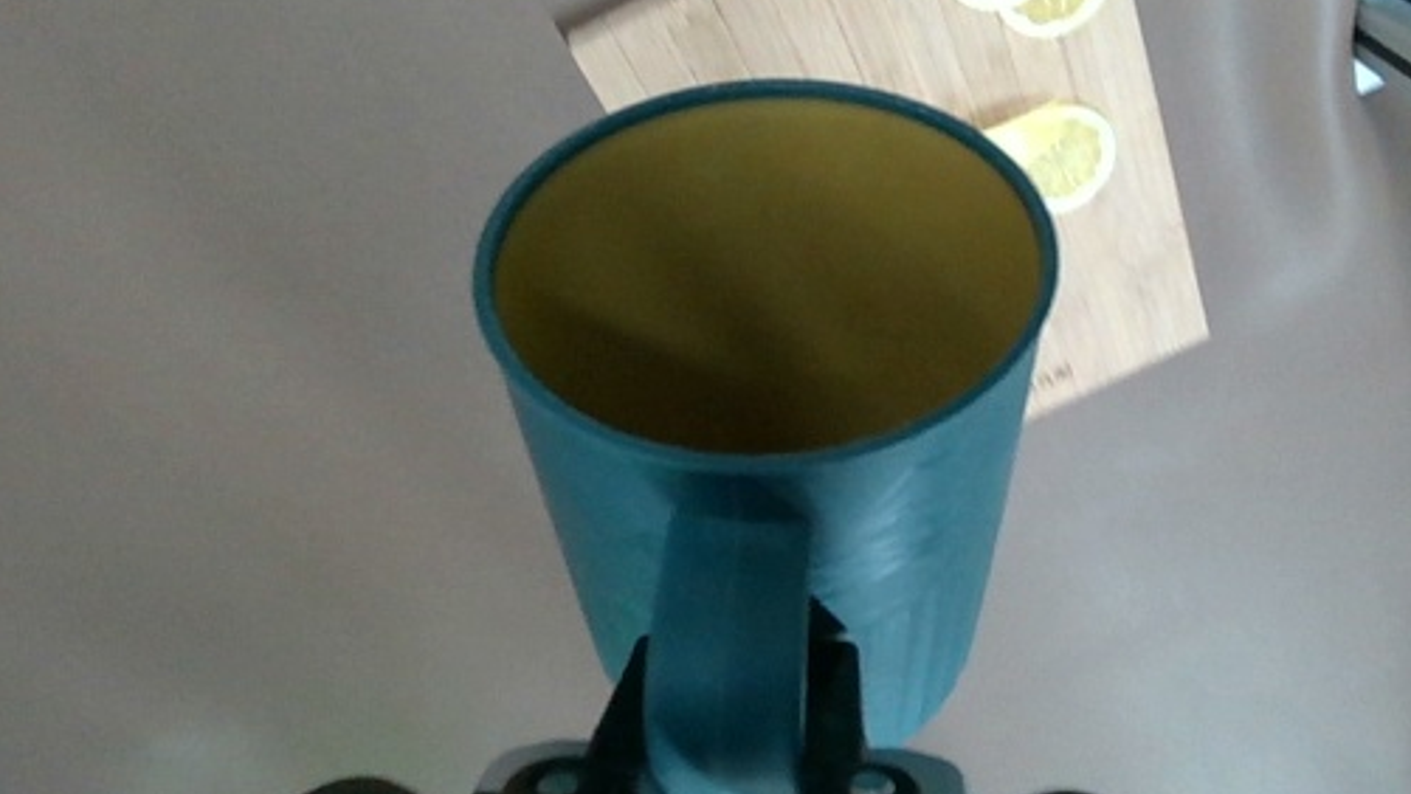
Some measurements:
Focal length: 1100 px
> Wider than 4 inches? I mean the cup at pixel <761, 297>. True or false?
false
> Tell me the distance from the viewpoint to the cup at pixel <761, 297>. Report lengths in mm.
207 millimeters
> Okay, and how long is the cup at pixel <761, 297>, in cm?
11.2 centimeters
